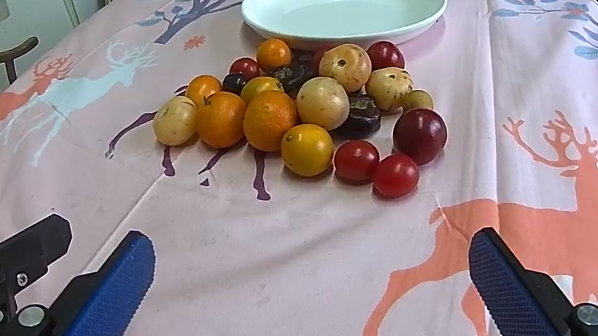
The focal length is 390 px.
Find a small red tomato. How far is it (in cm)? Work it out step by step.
Pixel: (393, 174)
Edges: (372, 177), (419, 177)
Size in pixels = 419 - 372 = 47 px
Real size ≈ 3.2 cm
Depth = focal length · real size / size in pixels = 390 · 3.2 / 47 = 26.6 cm
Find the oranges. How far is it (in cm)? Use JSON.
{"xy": [270, 119], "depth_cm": 28.6}
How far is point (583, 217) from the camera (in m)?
0.219
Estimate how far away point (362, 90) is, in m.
0.333
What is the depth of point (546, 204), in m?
0.233
